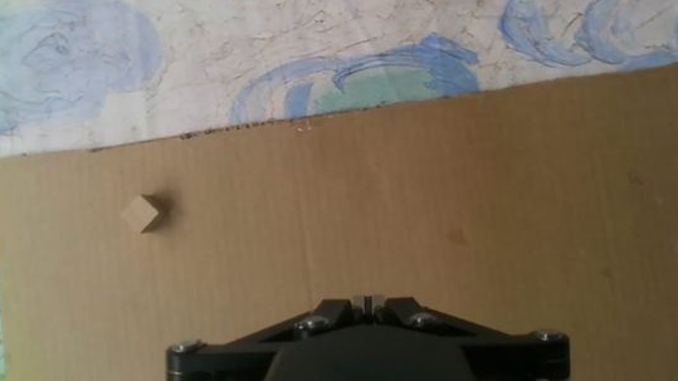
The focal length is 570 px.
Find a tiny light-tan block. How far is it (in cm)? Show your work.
Position in the image: (141, 213)
Opposite edges: (129, 225), (151, 204)
Apparent size = √((151 − 129)² + (225 − 204)²) = 30 px
True size ≈ 2.1 cm
Depth = focal length × true size ÷ apparent size = 570 × 2.1 ÷ 30 = 39.9 cm
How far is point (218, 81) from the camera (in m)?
0.43
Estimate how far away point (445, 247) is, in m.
0.42
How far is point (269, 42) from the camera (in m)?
0.43
